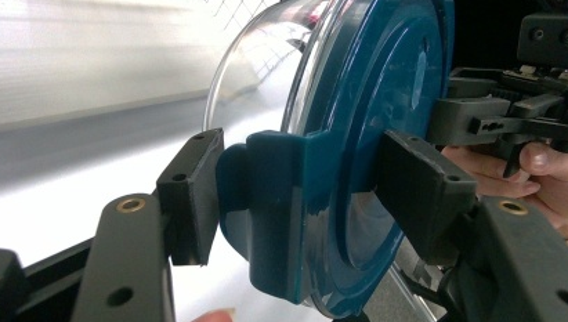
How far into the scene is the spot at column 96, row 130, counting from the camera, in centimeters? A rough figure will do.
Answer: 27 cm from the camera.
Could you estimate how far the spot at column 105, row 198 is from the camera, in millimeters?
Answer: It's roughly 246 mm from the lens.
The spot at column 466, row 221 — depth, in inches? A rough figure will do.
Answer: Its depth is about 3 in.
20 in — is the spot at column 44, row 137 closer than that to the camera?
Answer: yep
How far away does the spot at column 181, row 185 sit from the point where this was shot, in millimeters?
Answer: Looks like 75 mm.
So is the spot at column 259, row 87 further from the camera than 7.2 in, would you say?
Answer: nope
